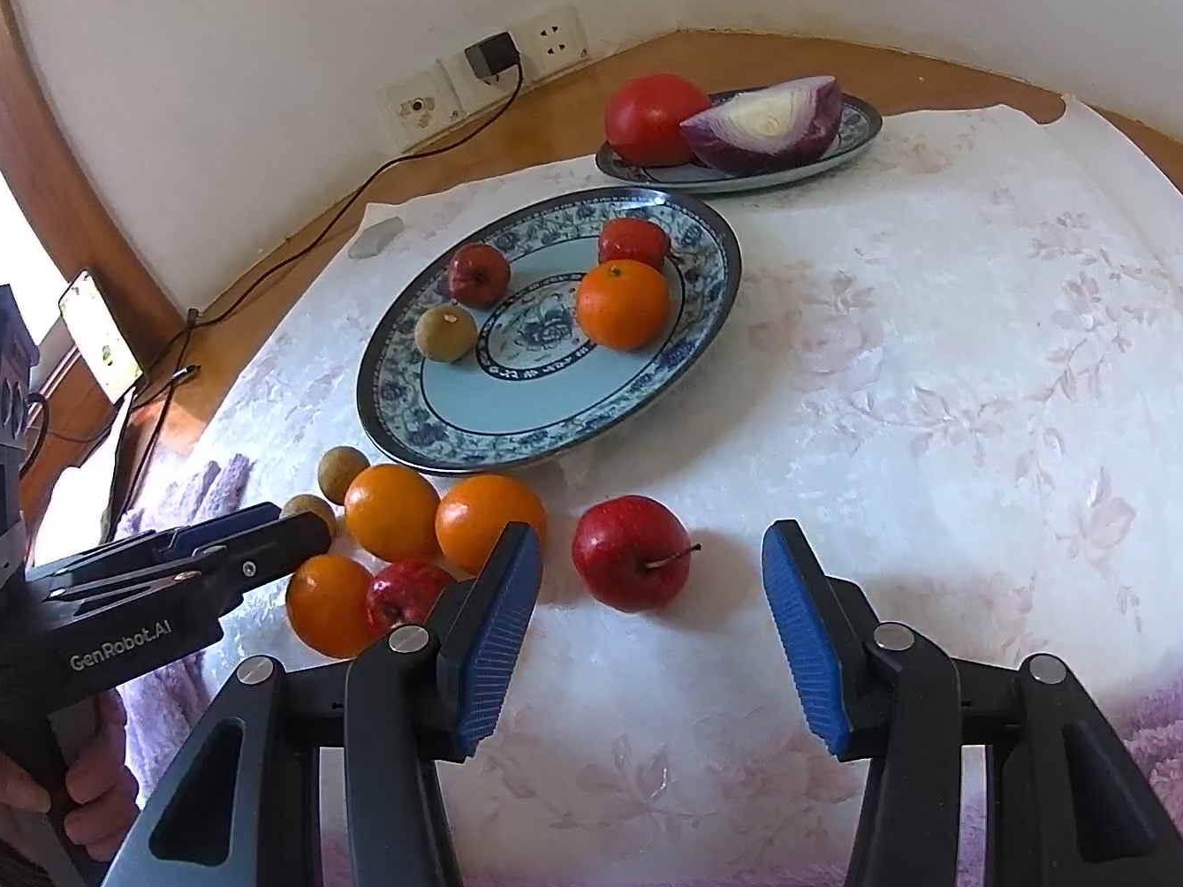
If this were one lens of a stereo pair, which would show the smaller disparity between left and right images: the cut red onion or the red apple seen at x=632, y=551? the cut red onion
Which would a tape measure from the camera show a smaller reading for, the red apple or the tomato seen at x=646, y=113? the red apple
